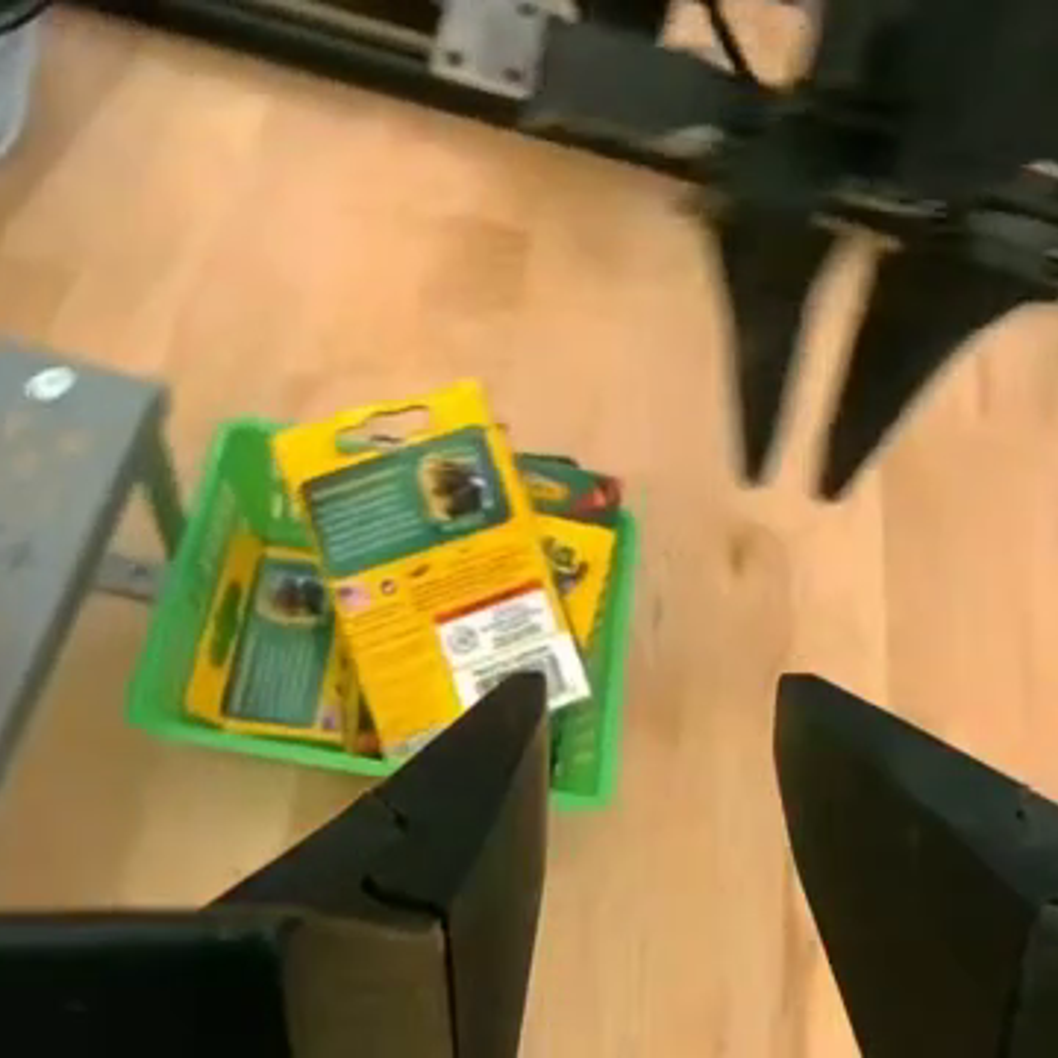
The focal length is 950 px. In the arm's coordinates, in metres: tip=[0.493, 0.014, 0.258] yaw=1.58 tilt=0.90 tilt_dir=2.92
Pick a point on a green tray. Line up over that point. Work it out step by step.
Green tray: at (239, 489)
Where the gripper would land: (400, 948)
Offset right in the image ~ -0.076 m
Offset up in the image ~ 0.144 m
Image right, in the arm's axes = (cos(yaw), sin(yaw)) = (cos(1.58), sin(1.58)) = (-0.009, 1.000)
Image up, in the arm's axes = (-sin(yaw), cos(yaw)) = (-1.000, -0.009)
Move = offset right * image right + offset up * image up = -0.076 * (-0.009, 1.000) + 0.144 * (-1.000, -0.009) = (-0.143, -0.077) m
Goal = tip + move = (0.493, 0.014) + (-0.143, -0.077) = (0.350, -0.063) m
Length of the move = sqrt((-0.143)**2 + (-0.077)**2) = 0.162 m
Lined up before the move (within 0.02 m)? 0.162 >= 0.02, so no
